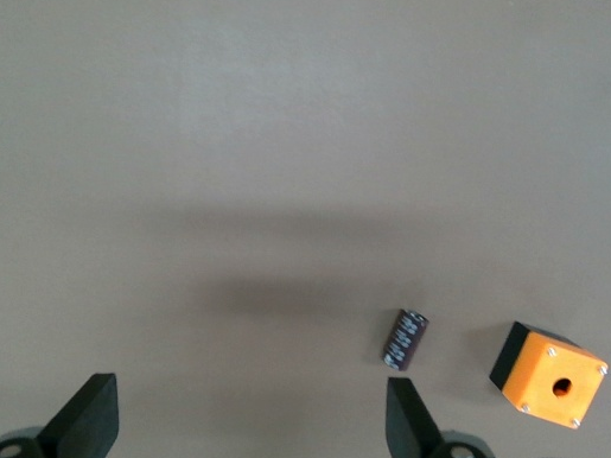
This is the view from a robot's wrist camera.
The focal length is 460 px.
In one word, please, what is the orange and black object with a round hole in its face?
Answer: Box
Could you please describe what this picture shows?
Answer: Two dark gripper fingers reach in from the bottom edge over a plain grey surface, with a small dark cylinder bearing pale markings and an orange and black box towards the lower right.
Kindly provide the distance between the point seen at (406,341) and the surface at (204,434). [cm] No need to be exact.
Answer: 26 cm
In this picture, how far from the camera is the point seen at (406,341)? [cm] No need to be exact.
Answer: 50 cm
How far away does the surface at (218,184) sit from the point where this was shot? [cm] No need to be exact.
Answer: 47 cm
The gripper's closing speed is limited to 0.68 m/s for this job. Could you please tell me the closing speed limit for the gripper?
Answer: 0.68 m/s
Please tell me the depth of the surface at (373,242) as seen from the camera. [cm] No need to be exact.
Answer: 50 cm
